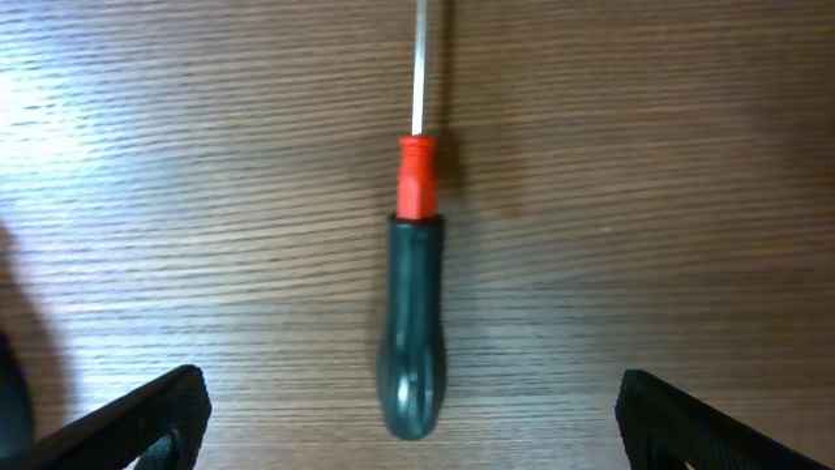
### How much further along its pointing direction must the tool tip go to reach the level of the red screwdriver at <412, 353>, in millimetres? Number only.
32

